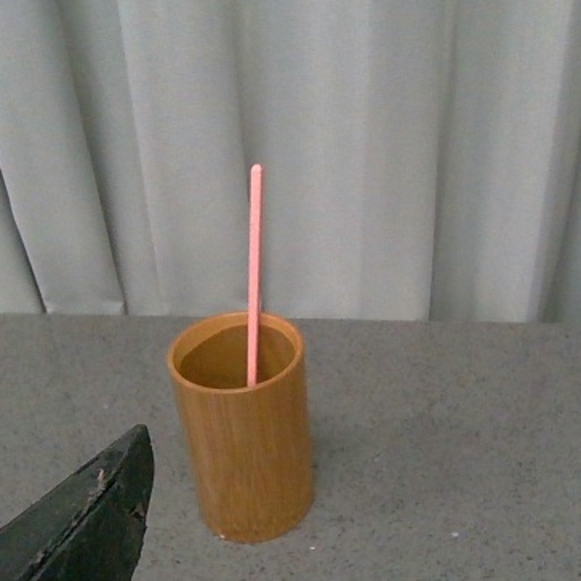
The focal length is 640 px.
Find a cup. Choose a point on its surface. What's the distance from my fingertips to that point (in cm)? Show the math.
Where the fingertips would meet: at (399, 442), depth ≈ 10.0 cm
Cup: at (247, 434), depth ≈ 36.6 cm
Forward = object depth - fingertip depth = 36.6 - 10.0 = 26.6 cm
Right of the fingertips ≈ -6.6 cm
Down from the fingertips ≈ 5.5 cm
Distance = √(forward² + right² + down²) = √(26.6² + (-6.6)² + 5.5²) = 28.0 cm
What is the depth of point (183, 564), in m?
0.405
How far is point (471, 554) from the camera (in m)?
0.411
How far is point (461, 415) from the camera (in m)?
0.528
